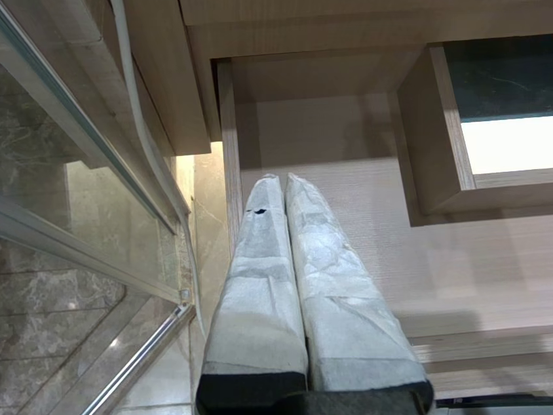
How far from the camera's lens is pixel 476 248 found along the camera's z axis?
2.052ft

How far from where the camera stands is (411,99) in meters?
0.630

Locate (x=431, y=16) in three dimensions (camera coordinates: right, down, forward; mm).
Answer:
(152, -189, 432)

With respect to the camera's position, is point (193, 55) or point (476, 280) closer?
point (193, 55)

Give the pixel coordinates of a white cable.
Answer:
(139, 119)

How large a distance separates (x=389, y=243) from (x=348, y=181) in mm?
106

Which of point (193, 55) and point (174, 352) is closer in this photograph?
point (193, 55)

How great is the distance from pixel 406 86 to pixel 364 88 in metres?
0.060

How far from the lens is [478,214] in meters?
0.633

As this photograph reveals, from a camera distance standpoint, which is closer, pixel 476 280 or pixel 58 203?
pixel 58 203

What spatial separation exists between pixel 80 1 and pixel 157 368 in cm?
70.5

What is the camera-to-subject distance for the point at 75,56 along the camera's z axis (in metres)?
0.322

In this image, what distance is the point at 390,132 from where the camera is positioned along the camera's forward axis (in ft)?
2.165

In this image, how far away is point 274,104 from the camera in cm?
65.7

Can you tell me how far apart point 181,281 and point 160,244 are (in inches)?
6.24

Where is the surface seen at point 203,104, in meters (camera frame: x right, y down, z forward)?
(-0.096, -0.134, 0.549)

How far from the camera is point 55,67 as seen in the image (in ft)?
0.929

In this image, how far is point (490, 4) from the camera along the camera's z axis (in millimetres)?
426
